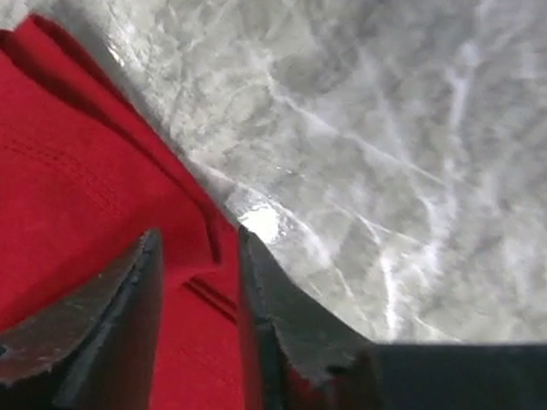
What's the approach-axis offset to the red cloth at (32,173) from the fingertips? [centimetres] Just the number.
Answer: 5.0
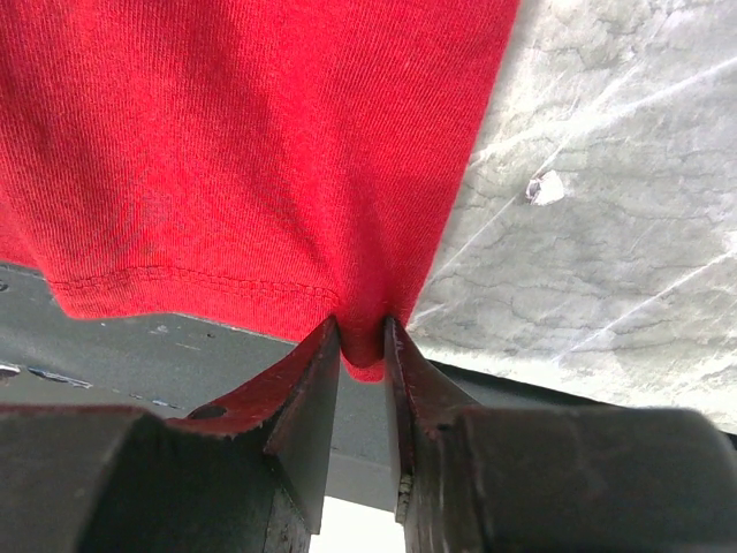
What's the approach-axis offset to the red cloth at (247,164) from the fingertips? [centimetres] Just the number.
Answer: 1.3
